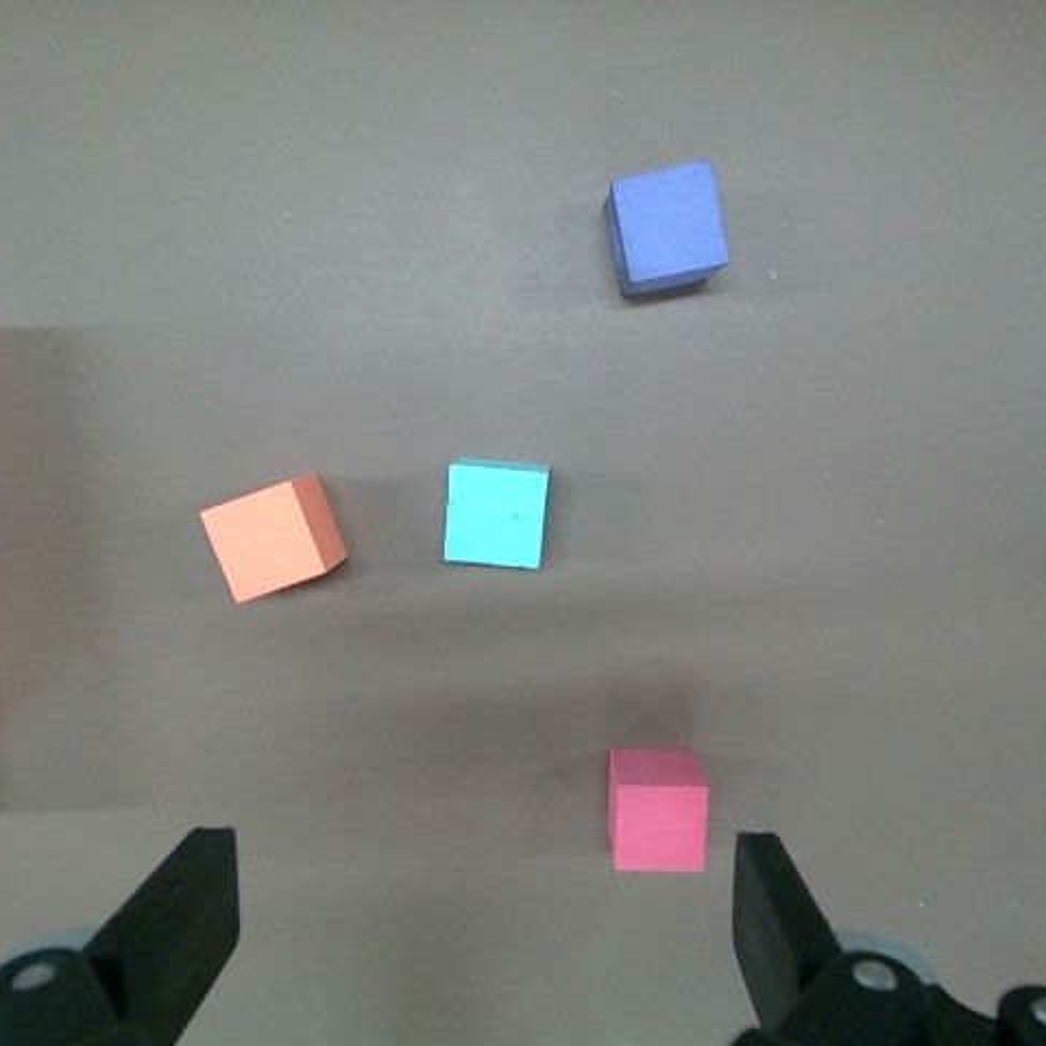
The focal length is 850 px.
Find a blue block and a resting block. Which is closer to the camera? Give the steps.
Blue block: at (670, 245), depth ≈ 48.3 cm
Resting block: at (659, 794), depth ≈ 53.6 cm
Depths: 48.3 < 53.6
Closer to the camera: blue block
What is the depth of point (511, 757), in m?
0.595
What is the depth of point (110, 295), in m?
0.546
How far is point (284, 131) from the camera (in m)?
0.530
